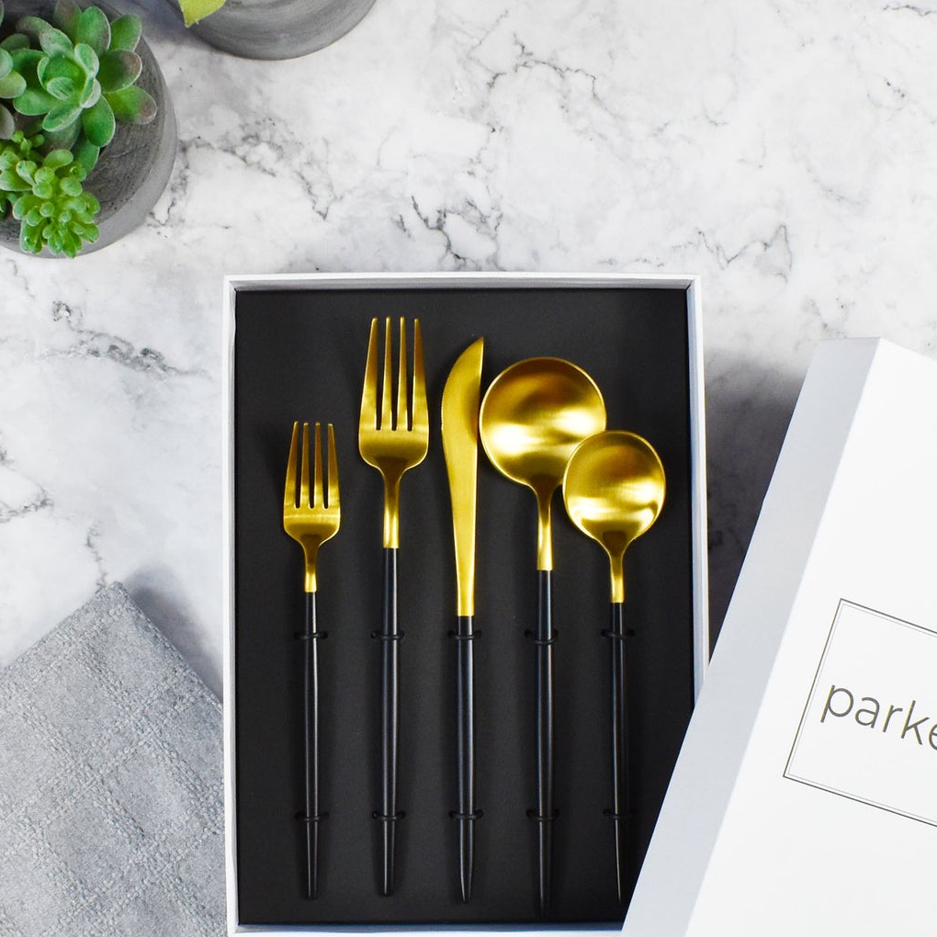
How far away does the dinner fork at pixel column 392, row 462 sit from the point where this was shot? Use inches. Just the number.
25.6
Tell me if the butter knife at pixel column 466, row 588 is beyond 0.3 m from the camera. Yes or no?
yes
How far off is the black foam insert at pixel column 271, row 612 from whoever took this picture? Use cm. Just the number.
65.1
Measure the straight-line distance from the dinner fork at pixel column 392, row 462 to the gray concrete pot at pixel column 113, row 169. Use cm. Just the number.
14.6
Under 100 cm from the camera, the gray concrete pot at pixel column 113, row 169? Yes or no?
yes
